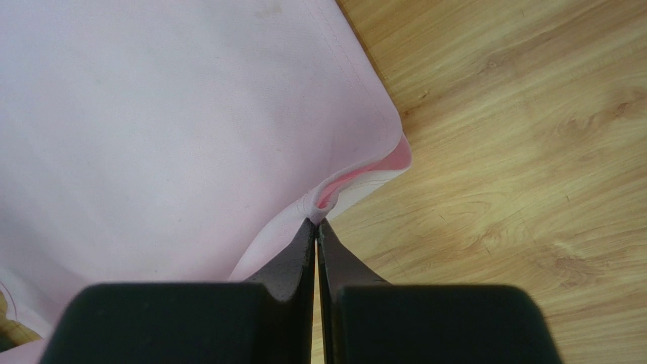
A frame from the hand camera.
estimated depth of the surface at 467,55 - 19 cm
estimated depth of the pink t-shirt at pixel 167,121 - 26 cm
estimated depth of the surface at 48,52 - 27 cm
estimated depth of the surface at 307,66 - 21 cm
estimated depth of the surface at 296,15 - 20 cm
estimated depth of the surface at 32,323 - 47 cm
